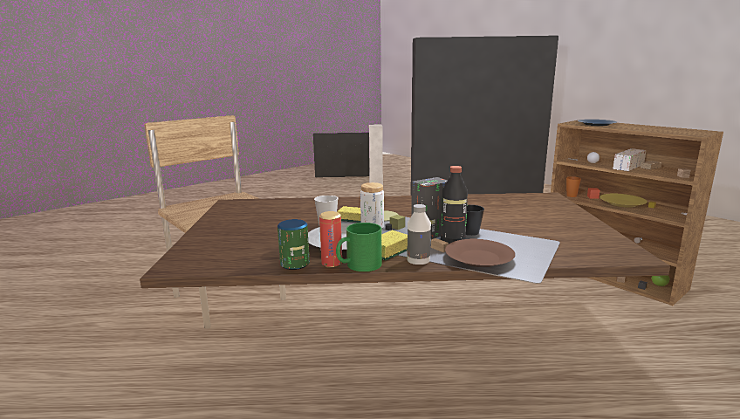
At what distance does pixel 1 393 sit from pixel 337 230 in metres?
1.451

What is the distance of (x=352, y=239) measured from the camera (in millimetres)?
1139

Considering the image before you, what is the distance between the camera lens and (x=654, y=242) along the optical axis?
2380 millimetres

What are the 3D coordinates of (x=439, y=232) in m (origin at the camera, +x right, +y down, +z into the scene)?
(0.201, 0.067, 1.368)

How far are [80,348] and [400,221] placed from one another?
145.7 centimetres

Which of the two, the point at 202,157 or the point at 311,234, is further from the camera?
the point at 202,157

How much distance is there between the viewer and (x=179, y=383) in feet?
5.577

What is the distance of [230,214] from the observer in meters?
1.606

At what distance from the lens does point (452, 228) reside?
4.262ft

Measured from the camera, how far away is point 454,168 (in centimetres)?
127.0

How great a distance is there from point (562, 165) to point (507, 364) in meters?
1.212

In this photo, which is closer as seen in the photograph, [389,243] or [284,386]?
[389,243]

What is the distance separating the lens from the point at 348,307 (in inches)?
86.82

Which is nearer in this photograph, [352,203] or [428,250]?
[428,250]

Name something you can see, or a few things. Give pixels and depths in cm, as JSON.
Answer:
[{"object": "mug", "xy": [362, 247], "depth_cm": 113.6}, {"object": "bottle", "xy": [454, 207], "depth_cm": 128.0}, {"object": "sponge", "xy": [393, 244], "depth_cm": 121.9}, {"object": "jar", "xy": [372, 203], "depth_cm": 138.9}]

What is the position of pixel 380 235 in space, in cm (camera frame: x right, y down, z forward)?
(2.5, 6.3, 115.3)

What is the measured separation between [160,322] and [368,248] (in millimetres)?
1402

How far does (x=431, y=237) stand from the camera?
1358 millimetres
